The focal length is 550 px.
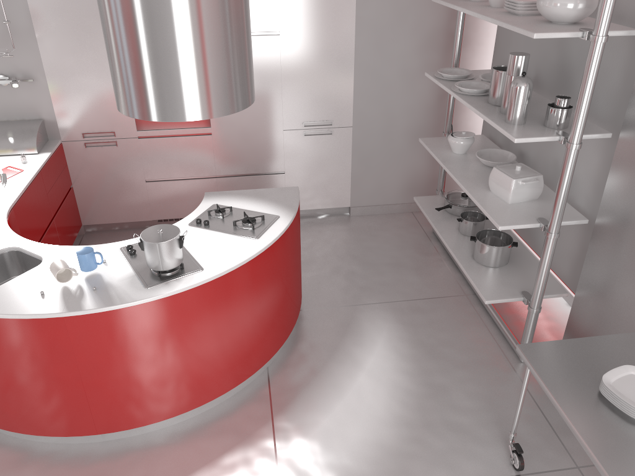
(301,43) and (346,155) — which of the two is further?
(346,155)

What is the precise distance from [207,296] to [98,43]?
250cm

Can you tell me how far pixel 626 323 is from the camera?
9.28 feet

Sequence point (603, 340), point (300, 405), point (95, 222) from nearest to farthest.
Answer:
point (603, 340) < point (300, 405) < point (95, 222)

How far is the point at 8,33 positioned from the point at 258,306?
9.36ft

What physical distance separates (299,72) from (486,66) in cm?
159

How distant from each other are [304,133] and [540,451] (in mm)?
3013

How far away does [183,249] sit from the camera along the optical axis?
115 inches

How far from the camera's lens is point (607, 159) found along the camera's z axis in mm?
2988

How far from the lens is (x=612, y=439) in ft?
6.84

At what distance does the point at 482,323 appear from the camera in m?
3.78

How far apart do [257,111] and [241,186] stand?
0.68m

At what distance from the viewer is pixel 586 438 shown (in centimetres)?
209

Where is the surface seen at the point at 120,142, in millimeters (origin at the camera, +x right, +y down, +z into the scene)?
(-1621, -783, 4526)

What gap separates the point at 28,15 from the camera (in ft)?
13.0

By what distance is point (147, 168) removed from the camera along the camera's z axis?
4668mm

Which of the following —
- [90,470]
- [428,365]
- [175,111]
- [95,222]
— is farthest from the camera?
[95,222]

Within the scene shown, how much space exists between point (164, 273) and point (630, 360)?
2205mm

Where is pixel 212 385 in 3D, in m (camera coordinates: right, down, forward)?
(-0.57, 0.80, 3.00)

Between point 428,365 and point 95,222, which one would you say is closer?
point 428,365

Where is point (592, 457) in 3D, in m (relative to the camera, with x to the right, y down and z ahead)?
(1.02, 0.81, 2.04)

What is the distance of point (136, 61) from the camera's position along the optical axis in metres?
2.25

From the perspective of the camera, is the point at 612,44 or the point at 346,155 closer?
the point at 612,44
